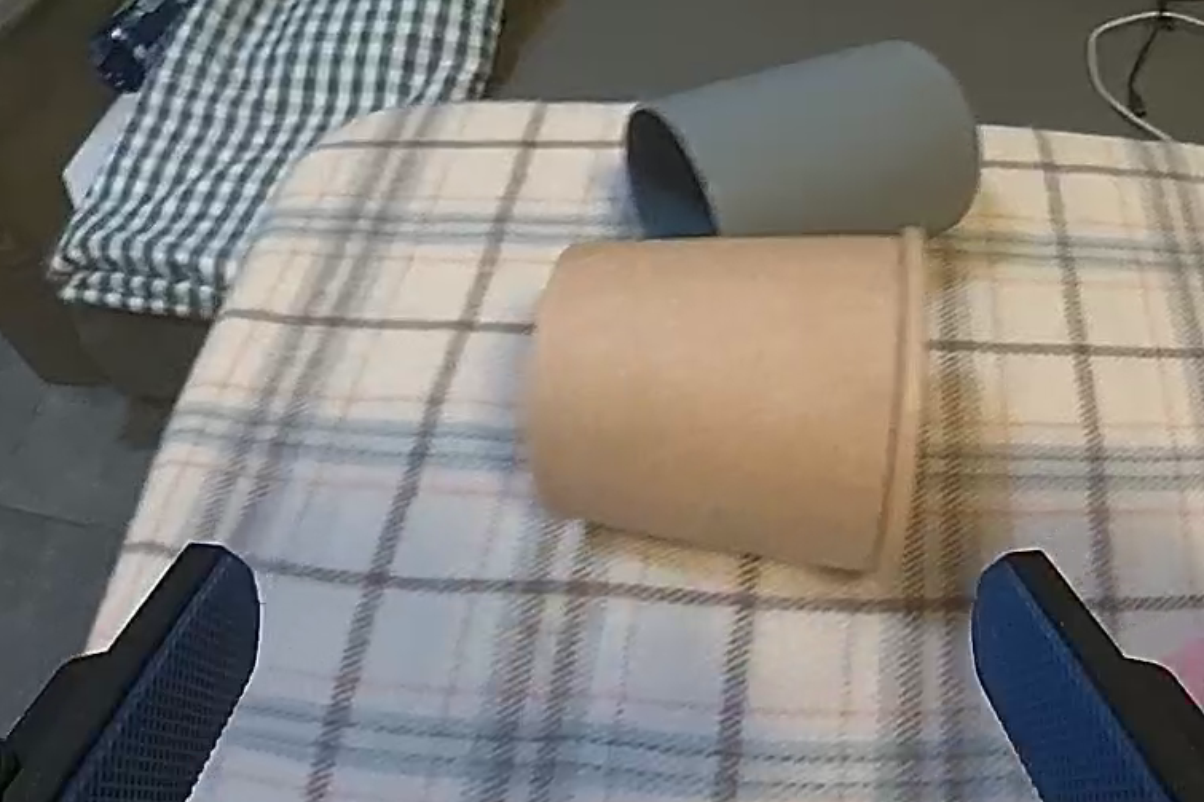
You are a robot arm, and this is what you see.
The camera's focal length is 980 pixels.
**Does the tan cup at (724,391) measure more than 60 mm in width? Format: JSON**
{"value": true}

**what's the camera-frame offset from the grey cup at (857,139) to the tan cup at (724,391) (left/right, up/down, forward/back)? (Unit: millimetres) Count right and up and forward as positive. Format: JSON**
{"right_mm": -49, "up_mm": -67, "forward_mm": -74}

